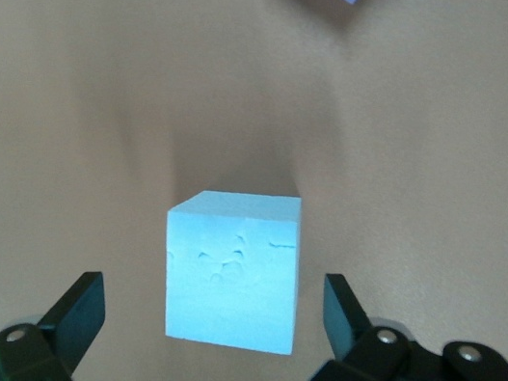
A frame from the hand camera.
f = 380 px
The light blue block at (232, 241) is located 0.025 meters from the end effector's fingertips.
